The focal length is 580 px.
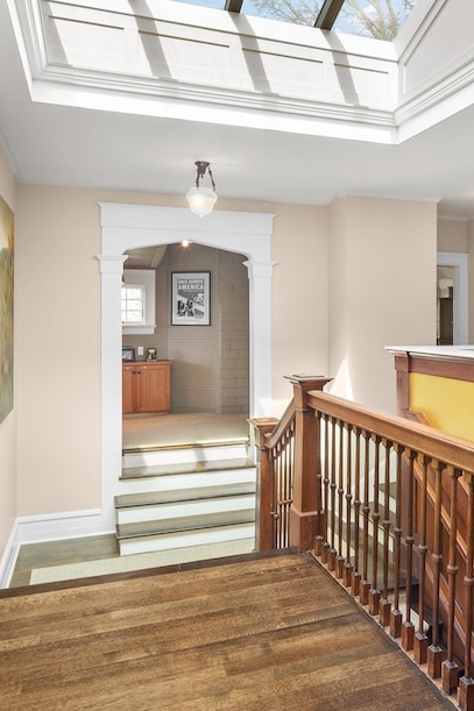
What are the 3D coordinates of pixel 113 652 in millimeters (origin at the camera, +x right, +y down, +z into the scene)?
(-456, 1105, 2143)

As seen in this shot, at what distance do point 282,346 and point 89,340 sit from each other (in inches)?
70.0

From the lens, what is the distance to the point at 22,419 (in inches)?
198

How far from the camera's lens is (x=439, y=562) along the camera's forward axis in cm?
186

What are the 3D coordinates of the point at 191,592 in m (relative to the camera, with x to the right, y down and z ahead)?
(-0.20, 1.08, 2.61)

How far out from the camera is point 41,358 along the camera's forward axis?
16.7 feet

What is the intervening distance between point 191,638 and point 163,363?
6.33 metres

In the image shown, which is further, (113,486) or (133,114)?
(113,486)

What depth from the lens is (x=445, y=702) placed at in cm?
174

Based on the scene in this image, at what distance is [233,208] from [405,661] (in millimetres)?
4408

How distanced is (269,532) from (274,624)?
1367 millimetres

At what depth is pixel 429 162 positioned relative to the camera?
4402 millimetres

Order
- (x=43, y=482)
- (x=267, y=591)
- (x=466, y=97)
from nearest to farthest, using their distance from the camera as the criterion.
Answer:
(x=267, y=591)
(x=466, y=97)
(x=43, y=482)

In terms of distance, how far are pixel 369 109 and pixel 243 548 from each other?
11.5 ft

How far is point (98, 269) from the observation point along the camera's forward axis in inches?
207

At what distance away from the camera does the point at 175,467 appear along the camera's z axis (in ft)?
18.4

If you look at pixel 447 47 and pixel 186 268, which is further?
pixel 186 268

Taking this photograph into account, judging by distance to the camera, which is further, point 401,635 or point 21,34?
point 21,34

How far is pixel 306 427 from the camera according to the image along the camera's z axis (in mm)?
3018

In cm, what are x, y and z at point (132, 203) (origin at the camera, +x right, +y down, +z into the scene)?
(-92, -134, 538)

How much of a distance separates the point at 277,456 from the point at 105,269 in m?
2.58

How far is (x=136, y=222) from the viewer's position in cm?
537

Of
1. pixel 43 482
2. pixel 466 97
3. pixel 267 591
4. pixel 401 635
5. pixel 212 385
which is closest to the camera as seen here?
pixel 401 635
